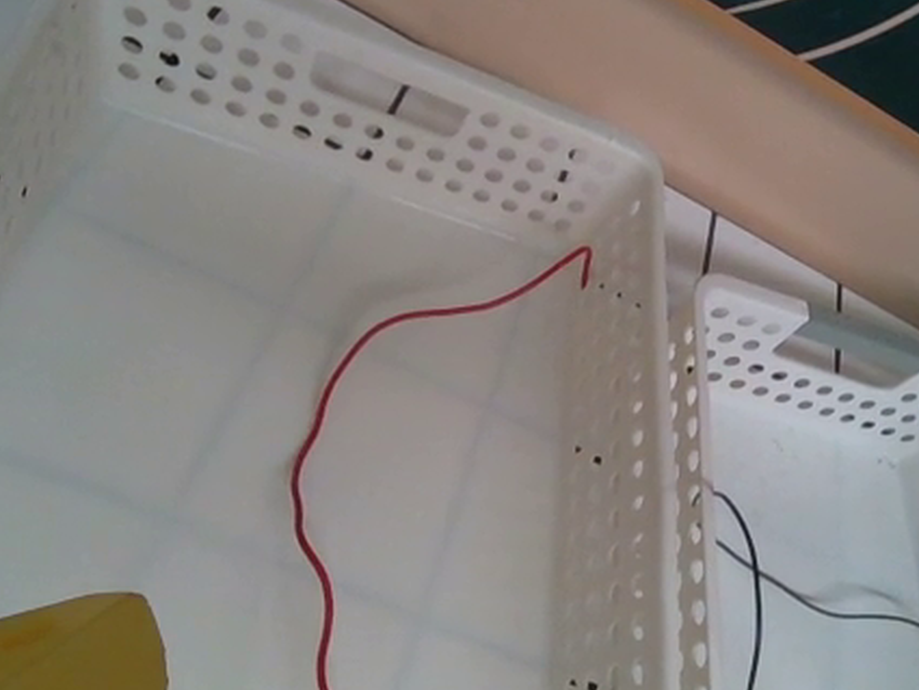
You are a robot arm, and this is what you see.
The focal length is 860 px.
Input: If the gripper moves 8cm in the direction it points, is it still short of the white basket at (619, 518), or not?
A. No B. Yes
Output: B.
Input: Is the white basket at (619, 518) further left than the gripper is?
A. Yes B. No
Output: B.
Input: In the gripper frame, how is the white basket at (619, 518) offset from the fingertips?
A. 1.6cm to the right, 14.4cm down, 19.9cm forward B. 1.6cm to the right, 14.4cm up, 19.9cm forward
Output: A.
